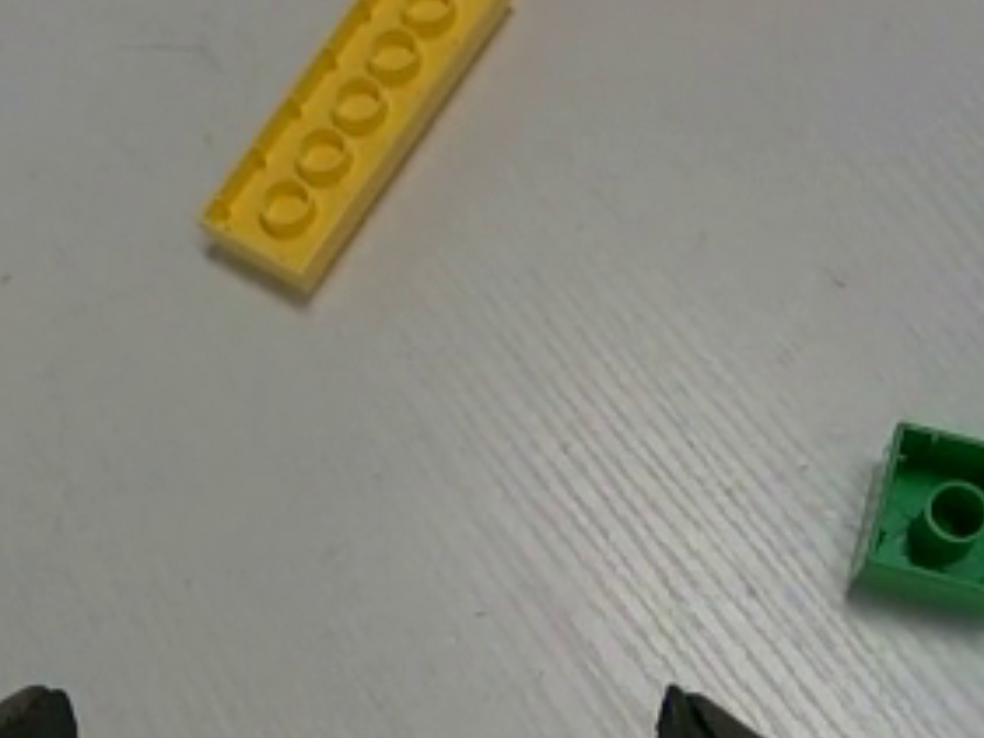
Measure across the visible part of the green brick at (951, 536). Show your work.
True size ≈ 3.4 cm
Edge pixels: (935, 602), (975, 442)
Apparent size = √((975 − 935)² + (602 − 442)²) = 165 px
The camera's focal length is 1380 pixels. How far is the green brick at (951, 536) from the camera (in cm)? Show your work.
Depth = focal length × true size / apparent size = 1380 × 3.4 / 165 = 28.4 cm
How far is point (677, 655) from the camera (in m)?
0.30
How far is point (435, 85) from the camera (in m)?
0.33
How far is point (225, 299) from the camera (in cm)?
33.8
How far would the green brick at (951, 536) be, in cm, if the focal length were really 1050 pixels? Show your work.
Depth = focal length × true size / apparent size = 1050 × 3.4 / 165 = 21.6 cm
